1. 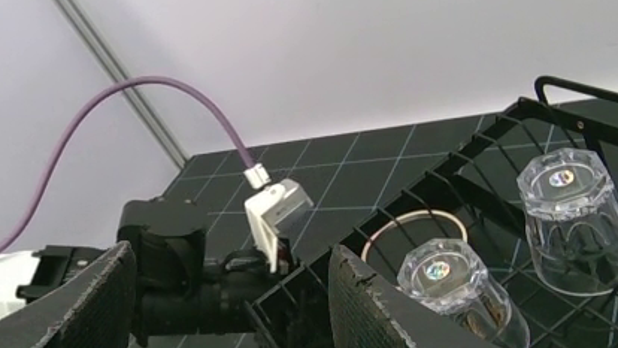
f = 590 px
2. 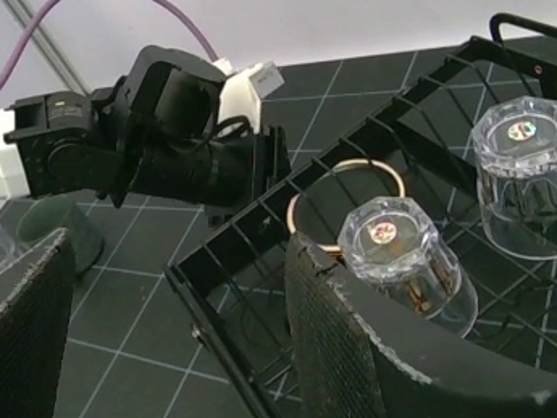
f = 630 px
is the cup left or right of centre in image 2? right
